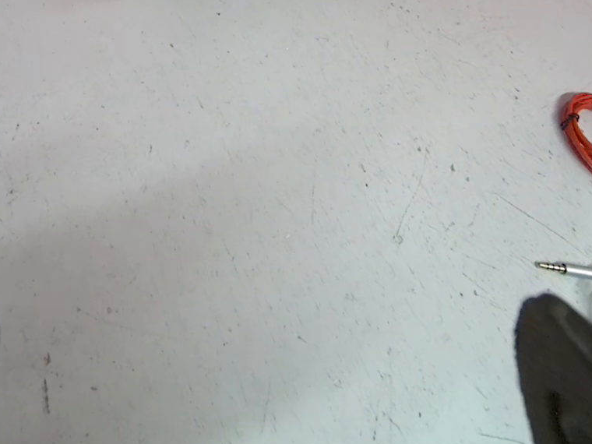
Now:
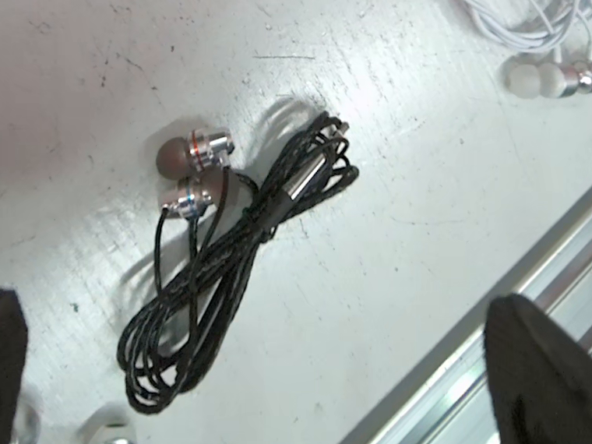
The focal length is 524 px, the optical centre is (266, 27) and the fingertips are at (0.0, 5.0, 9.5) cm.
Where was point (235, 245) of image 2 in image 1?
out of view
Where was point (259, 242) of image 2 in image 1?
out of view
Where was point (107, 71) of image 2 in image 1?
[376, 426]
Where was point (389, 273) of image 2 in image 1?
out of view
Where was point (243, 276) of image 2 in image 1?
out of view
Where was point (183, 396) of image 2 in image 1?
out of view
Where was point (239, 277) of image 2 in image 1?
out of view
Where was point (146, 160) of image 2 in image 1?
out of view
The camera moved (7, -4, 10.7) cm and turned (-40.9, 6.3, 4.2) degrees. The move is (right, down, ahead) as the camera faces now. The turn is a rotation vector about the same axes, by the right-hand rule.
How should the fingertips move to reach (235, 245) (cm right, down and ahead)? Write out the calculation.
In image 1: out of view, so can't triangulate
Depth by eye ≈ 15.9 cm
Right of the camera ≈ -0.9 cm
Down from the camera ≈ 6.2 cm
From the fingertips = (right, down, depth) - fingertips = (-0.9, 6.2, 15.9) - (0.0, 5.0, 9.5) = (-0.9, 1.2, 6.4) cm
Would the fingertips close on that exact spot? no
